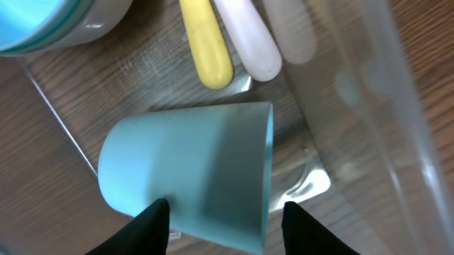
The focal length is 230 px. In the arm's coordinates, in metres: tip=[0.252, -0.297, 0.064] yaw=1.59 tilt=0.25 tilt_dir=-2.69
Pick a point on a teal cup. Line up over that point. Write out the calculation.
Teal cup: pixel (188, 156)
Spot straight below the gripper: (225, 209)
Gap right in the picture: about -0.019 m
Gap up in the picture: about 0.018 m
Picture right, in the arm's axes = (cos(yaw), sin(yaw)) = (cos(1.59), sin(1.59)) = (-0.019, 1.000)
Picture up, in the arm's axes = (-sin(yaw), cos(yaw)) = (-1.000, -0.019)
Move = gap right * picture right + gap up * picture up = -0.019 * (-0.019, 1.000) + 0.018 * (-1.000, -0.019) = (-0.018, -0.019) m
New position = tip + move = (0.252, -0.297) + (-0.018, -0.019) = (0.234, -0.316) m
Distance to move = sqrt((-0.018)^2 + (-0.019)^2) = 0.026 m
Lined up to begin with (within 0.02 m)? 0.026 >= 0.02, so no
